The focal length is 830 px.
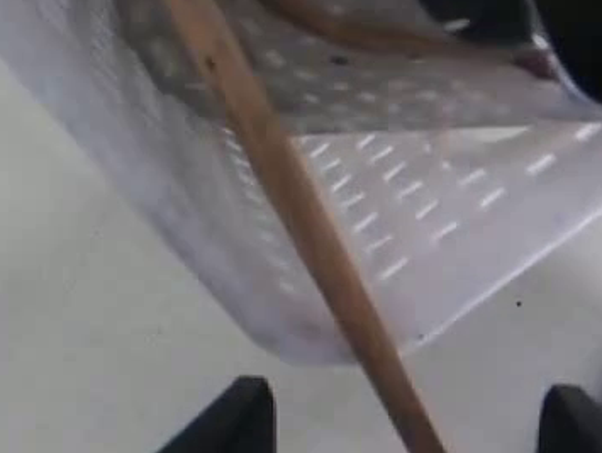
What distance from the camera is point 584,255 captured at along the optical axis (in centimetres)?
24.3

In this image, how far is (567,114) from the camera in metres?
0.118

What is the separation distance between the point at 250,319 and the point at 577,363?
0.569 ft

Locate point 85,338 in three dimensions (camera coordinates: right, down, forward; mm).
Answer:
(-51, 27, 208)

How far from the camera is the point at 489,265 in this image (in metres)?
0.124

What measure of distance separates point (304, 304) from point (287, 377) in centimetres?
11.1

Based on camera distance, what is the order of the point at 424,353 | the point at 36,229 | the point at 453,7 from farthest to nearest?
the point at 424,353 → the point at 36,229 → the point at 453,7

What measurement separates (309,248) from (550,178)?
0.152 ft

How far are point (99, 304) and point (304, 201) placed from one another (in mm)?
114

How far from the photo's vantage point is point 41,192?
0.191 meters

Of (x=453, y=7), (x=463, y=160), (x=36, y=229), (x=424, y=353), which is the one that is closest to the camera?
(x=453, y=7)

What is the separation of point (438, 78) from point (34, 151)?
10.2cm

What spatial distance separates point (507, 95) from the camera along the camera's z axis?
0.117 metres

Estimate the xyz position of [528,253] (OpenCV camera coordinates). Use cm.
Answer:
(3.4, 0.4, 12.2)

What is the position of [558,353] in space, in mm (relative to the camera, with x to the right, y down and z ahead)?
(80, 40, 254)

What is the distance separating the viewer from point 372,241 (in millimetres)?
138

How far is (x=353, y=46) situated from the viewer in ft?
0.404

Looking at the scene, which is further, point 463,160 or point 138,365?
point 138,365

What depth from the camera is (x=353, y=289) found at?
4.22 inches

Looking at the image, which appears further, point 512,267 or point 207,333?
point 207,333

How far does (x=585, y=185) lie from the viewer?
0.125 meters

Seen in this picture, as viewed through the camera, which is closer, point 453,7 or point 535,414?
point 453,7

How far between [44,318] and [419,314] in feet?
0.367
